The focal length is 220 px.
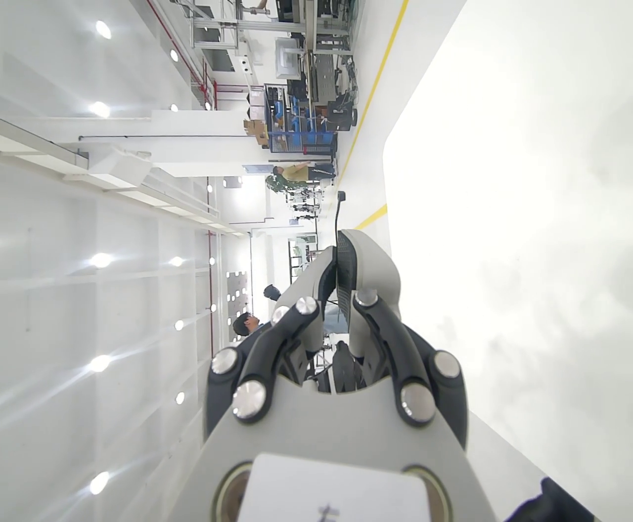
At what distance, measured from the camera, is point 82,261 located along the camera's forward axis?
399.2 centimetres

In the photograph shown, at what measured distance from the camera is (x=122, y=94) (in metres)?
4.550

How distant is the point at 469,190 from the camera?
0.319 meters

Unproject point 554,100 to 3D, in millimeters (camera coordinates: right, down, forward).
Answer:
(204, -135, 205)

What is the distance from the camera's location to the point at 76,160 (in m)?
4.068

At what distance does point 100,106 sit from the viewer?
4.230m

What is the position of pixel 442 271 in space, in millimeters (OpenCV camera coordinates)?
(191, 48, 390)

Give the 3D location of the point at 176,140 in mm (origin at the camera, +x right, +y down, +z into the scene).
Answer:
(-3416, -2240, 4737)

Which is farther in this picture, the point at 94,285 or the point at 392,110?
the point at 94,285

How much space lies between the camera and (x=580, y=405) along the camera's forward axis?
7.68 inches

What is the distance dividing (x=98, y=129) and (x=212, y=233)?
371.5 centimetres

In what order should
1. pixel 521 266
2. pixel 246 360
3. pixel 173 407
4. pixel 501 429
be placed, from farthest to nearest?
pixel 173 407, pixel 501 429, pixel 521 266, pixel 246 360

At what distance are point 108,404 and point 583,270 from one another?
625.5 cm

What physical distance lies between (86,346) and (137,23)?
6.676 m

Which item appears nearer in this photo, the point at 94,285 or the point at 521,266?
the point at 521,266

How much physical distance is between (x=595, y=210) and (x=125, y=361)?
6342 millimetres

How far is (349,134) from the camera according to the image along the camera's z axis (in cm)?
391.1

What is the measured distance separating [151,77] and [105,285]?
472.5 cm

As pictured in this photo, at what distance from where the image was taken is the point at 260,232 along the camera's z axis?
740.8 cm

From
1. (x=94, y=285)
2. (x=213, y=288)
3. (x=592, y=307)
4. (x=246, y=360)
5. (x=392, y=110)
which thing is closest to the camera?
(x=246, y=360)

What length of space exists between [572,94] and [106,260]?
250.34 inches

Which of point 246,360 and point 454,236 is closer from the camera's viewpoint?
point 246,360

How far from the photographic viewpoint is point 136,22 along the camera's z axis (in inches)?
188.33
